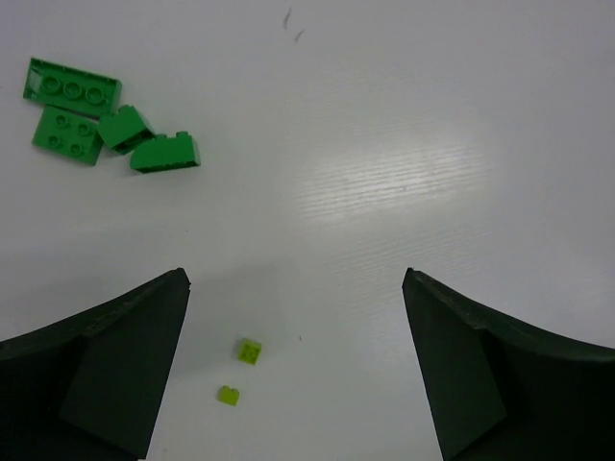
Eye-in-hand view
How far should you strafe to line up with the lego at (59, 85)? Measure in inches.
left by 7.3
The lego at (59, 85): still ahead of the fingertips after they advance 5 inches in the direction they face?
Yes.
